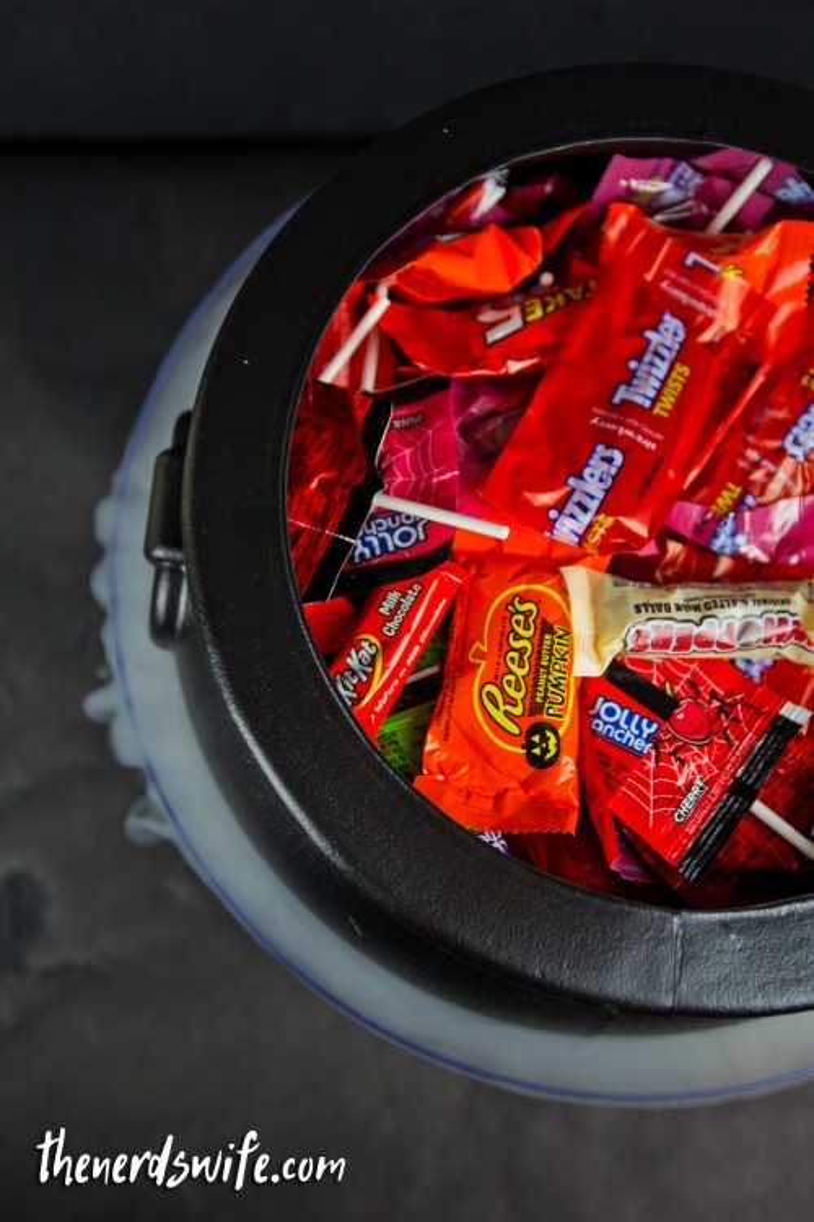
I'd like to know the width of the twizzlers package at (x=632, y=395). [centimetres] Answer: 5.5 cm
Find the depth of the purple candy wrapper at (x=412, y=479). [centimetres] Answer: 57.6 cm
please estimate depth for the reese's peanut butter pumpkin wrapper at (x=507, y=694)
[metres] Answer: 0.559 m
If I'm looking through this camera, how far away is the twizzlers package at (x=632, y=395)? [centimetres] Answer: 58.8 cm
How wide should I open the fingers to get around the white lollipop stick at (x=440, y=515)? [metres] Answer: 0.004 m
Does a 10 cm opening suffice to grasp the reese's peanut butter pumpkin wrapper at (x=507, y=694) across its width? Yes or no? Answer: Yes
